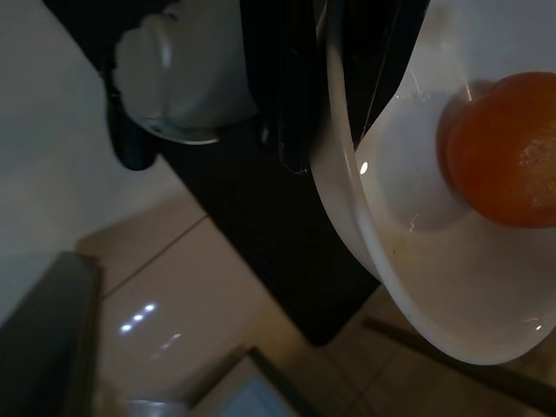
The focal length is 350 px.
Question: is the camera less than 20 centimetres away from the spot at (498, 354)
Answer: Yes

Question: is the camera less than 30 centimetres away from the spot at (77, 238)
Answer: No

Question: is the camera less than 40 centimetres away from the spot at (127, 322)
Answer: No

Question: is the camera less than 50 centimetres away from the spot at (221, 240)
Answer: No

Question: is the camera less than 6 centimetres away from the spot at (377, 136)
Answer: No

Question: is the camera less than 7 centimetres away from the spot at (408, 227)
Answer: No

